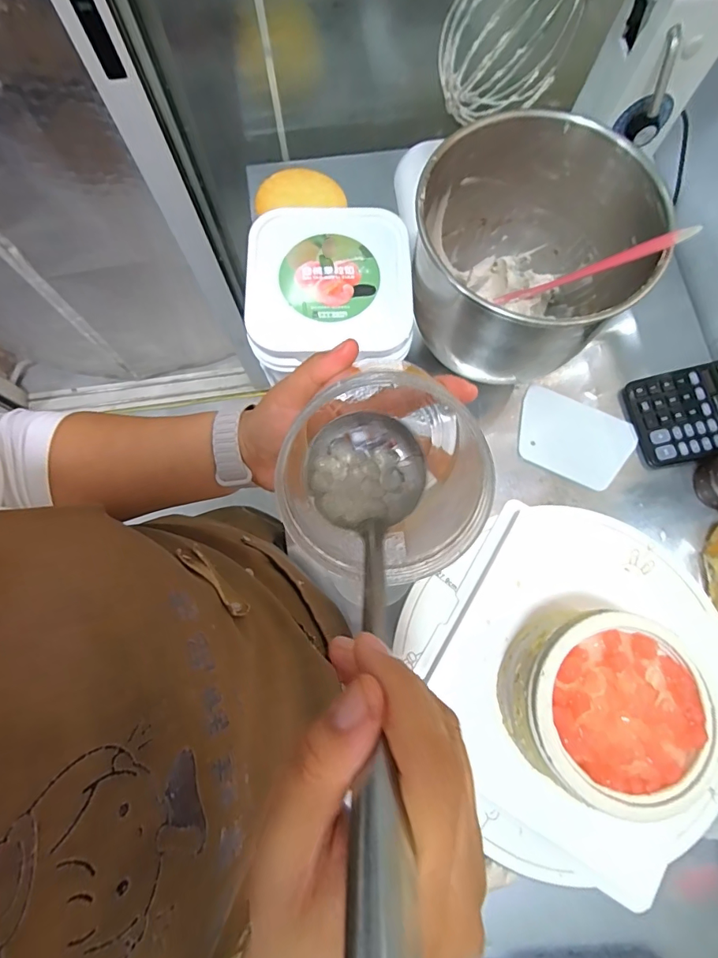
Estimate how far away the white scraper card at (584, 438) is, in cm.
57.7
